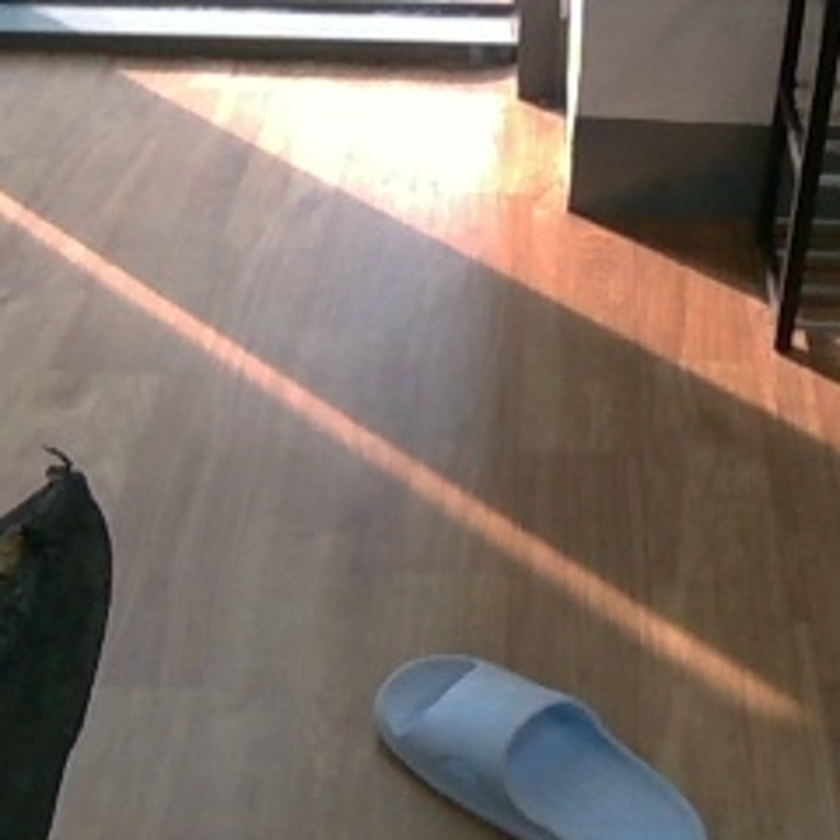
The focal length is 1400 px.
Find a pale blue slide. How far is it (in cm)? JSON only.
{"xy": [512, 750], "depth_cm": 82.5}
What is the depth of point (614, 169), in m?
1.302
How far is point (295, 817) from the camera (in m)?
0.828
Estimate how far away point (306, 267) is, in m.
1.273
